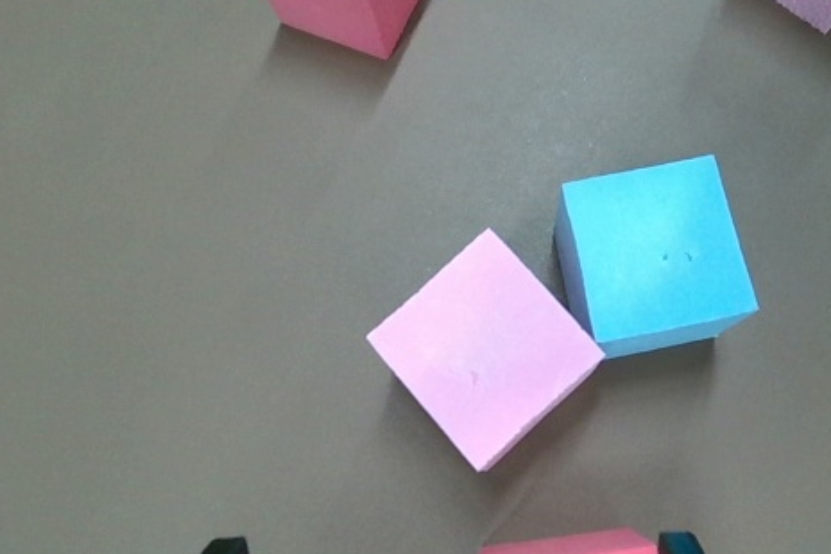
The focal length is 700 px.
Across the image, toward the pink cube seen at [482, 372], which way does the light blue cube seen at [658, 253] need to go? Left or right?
left
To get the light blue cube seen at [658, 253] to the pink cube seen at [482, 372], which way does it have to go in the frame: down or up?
down
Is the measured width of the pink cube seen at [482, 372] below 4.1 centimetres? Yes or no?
no
